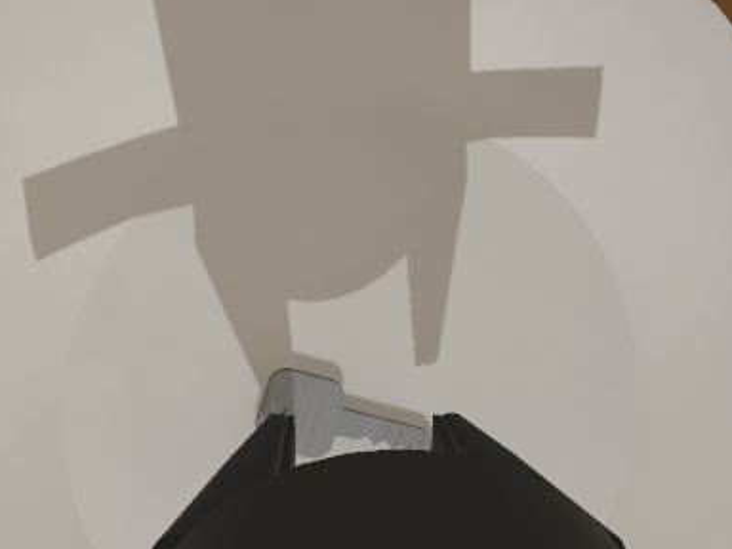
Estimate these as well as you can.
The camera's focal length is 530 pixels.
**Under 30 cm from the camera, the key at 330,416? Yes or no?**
Yes

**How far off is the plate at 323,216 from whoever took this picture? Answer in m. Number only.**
0.124

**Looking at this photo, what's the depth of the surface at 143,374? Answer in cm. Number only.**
11.5

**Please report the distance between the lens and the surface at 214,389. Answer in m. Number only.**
0.119

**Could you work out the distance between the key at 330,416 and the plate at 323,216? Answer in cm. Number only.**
4.7

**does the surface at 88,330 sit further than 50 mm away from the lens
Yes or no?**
Yes

